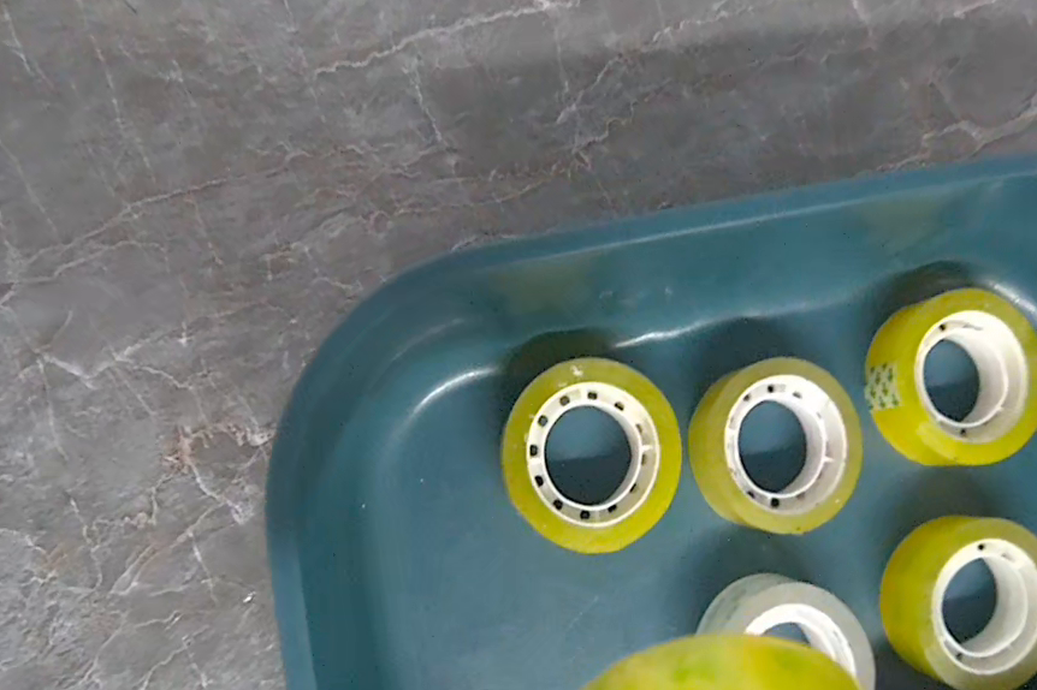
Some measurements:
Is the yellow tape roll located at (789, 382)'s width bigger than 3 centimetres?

yep

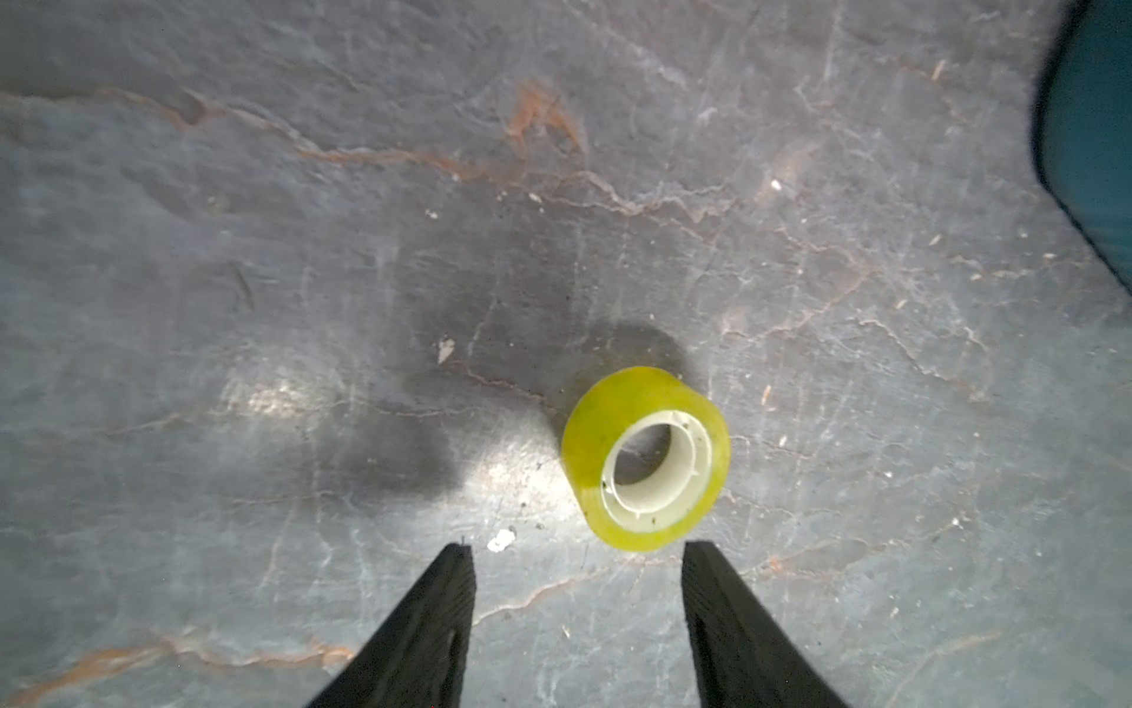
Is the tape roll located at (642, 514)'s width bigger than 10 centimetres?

nope

